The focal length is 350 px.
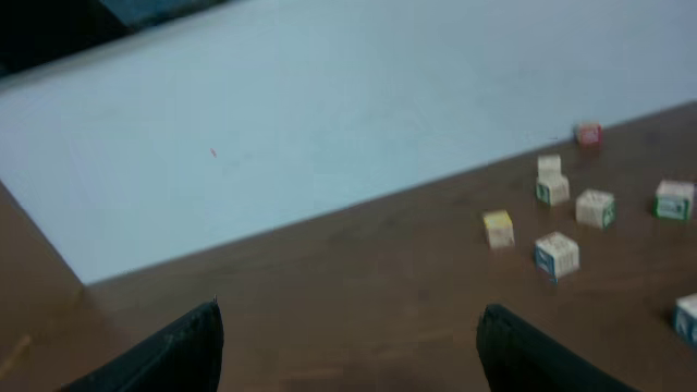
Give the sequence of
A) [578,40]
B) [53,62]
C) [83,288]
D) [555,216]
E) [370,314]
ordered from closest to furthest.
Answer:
[370,314]
[555,216]
[53,62]
[578,40]
[83,288]

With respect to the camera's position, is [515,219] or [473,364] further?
[515,219]

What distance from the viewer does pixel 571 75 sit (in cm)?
60.0

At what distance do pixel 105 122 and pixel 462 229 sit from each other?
580 millimetres

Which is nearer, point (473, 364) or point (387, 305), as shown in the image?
point (473, 364)

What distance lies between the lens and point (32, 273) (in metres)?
0.588

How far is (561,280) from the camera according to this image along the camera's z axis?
1.207ft

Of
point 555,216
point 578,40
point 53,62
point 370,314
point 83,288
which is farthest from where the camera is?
point 83,288

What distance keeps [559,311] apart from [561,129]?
1.382 feet

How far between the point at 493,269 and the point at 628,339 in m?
0.139

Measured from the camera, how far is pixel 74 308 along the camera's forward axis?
614mm

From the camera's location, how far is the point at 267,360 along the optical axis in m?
0.389

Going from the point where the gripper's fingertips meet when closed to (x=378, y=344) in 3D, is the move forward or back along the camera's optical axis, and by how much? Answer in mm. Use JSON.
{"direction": "forward", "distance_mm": 270}

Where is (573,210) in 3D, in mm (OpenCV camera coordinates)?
(291, 19, 461)

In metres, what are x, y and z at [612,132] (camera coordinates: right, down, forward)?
(0.461, -0.113, 0.617)

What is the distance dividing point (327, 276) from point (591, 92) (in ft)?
1.822

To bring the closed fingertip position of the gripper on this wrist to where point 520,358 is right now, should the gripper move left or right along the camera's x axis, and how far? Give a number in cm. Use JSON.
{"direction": "right", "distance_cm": 3.6}

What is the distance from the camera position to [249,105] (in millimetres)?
573

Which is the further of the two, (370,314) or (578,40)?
(578,40)

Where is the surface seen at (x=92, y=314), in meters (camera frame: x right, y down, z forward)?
(-0.431, 0.196, 0.582)

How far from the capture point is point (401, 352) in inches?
13.75

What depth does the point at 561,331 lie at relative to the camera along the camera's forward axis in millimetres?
318

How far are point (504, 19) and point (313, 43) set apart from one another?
1.000ft

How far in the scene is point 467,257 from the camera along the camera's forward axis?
1.450 ft

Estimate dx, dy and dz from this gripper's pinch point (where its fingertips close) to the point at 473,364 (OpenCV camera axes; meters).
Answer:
(0.111, 0.117, 0.221)

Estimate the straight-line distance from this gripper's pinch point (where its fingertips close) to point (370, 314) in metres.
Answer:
0.327

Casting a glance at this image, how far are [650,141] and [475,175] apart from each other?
0.271 m
